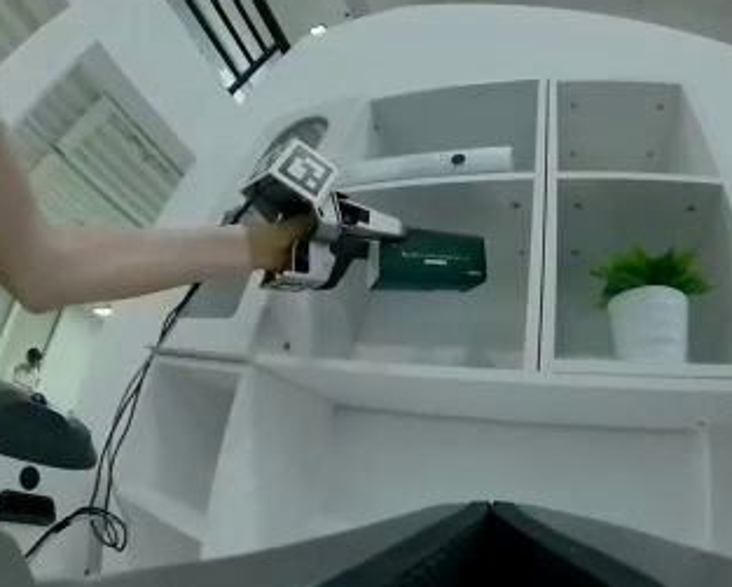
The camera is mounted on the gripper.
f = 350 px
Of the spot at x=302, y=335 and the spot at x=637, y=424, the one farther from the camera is the spot at x=302, y=335.
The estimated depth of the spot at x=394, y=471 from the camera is 57.2 cm.
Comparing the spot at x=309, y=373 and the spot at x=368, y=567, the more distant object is the spot at x=309, y=373.
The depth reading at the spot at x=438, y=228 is 63.5 cm.
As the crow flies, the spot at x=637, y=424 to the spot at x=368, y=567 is 51.5 cm.
